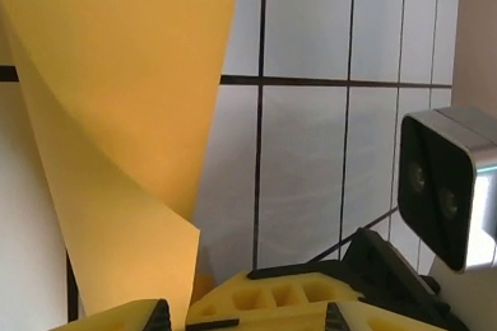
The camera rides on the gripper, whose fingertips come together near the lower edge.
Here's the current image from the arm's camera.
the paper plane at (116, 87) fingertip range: 0.083 meters
